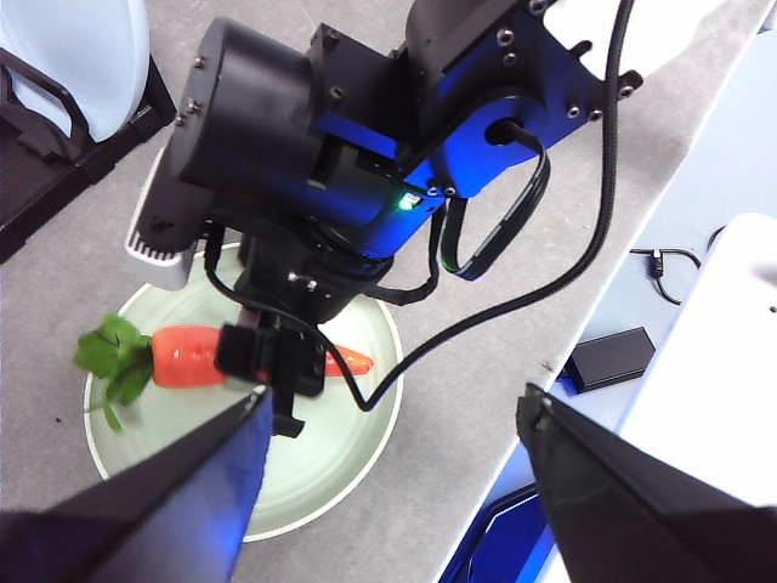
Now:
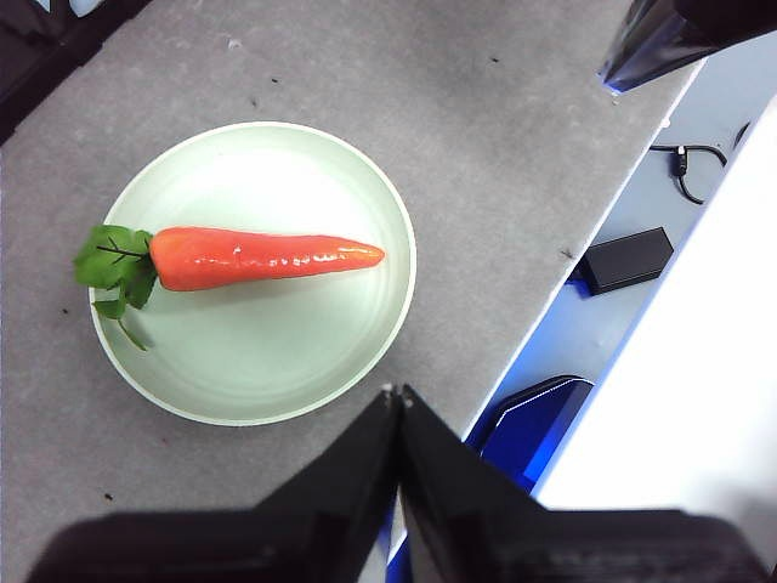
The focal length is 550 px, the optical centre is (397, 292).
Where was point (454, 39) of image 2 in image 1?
hidden
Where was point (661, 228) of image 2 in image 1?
[641, 328]
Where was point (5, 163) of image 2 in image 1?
[12, 273]
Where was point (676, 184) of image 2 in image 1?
[654, 285]
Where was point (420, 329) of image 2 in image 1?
[407, 441]
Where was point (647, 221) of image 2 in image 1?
[629, 321]
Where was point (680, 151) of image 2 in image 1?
[656, 254]
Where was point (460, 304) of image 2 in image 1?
[446, 415]
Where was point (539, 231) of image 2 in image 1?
[520, 344]
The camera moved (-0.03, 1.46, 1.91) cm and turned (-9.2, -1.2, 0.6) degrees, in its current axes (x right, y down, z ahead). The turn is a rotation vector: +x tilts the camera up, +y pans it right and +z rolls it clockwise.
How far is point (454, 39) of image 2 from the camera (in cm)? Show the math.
Match in image 1: hidden, so can't triangulate
Estimated depth ≈ 42.0 cm
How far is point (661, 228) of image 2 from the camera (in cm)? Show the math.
Match in image 1: (641, 328)
Lens distortion: small
Corrected for the turn = (641, 328) rotated by (9.2, 1.2, -0.6) degrees = (656, 237)
Disparity in y = 237 - 228 = 9 px, too small to triangulate
Estimated depth ≈ 113.1 cm
